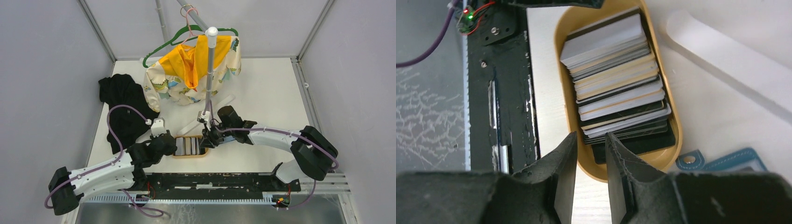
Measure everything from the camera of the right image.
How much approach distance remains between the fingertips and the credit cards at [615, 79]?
7.1cm
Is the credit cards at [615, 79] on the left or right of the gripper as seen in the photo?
Right
